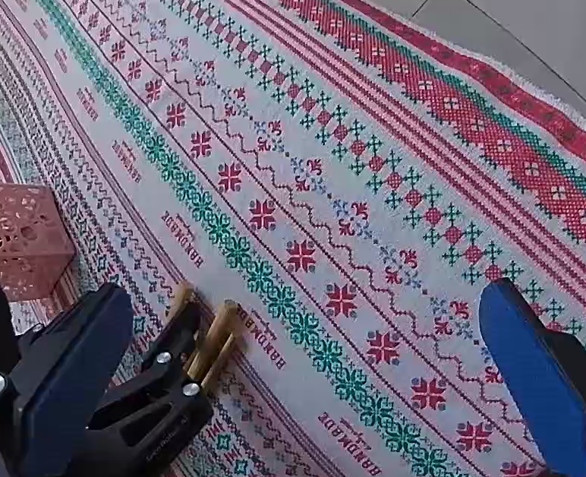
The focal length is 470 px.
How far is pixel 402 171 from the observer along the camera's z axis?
0.616ft

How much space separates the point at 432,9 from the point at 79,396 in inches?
18.63

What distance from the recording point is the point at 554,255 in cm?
15.6

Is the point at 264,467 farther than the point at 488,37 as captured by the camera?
No

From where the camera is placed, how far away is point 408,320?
19.1 centimetres

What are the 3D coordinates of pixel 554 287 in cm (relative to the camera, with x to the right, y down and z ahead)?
(9.7, 2.2, 15.6)

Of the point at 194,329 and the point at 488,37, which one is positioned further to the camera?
the point at 488,37

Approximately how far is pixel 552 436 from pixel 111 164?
0.964 feet

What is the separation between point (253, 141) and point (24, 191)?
0.211m

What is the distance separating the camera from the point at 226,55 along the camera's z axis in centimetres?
23.9

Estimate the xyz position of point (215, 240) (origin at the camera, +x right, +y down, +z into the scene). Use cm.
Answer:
(-4.1, 0.1, 24.8)

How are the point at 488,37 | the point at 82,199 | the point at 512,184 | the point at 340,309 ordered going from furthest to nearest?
the point at 488,37
the point at 82,199
the point at 340,309
the point at 512,184

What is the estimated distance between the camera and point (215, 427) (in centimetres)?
25.4

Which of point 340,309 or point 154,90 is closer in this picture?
point 340,309

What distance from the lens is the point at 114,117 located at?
29.5 cm

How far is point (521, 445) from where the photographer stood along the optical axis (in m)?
0.166

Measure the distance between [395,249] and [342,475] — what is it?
0.117 metres

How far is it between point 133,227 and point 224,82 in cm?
11.0

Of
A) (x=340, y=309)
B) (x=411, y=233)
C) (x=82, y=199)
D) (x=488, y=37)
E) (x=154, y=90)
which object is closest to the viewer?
(x=411, y=233)

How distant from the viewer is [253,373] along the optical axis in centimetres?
23.8

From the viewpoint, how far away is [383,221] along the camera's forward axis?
0.640ft

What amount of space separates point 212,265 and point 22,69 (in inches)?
12.42

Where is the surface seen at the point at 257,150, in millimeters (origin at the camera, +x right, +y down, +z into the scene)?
(-18, -43, 230)
